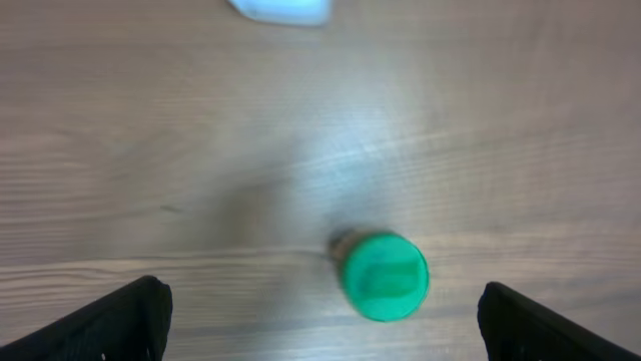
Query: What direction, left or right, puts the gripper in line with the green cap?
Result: right
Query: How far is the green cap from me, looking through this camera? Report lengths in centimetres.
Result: about 24.5 cm
